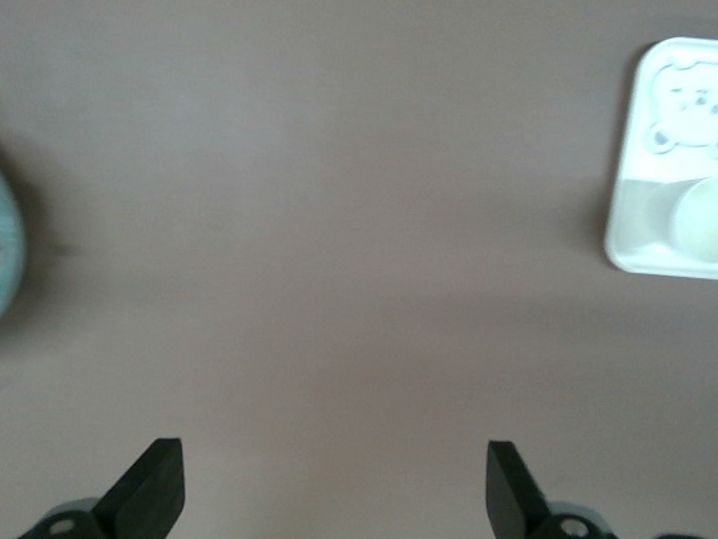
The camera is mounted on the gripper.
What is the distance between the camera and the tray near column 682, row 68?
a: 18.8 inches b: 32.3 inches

a

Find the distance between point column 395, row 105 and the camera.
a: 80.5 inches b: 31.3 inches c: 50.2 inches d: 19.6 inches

d

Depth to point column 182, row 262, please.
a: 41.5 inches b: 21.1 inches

b

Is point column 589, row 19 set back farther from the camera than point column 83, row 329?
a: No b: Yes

a

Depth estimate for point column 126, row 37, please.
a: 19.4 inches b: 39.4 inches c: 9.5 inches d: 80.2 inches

a

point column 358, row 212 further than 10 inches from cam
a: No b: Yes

b

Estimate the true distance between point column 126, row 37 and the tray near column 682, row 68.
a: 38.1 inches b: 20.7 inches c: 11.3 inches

b

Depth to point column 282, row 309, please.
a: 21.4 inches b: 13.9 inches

a

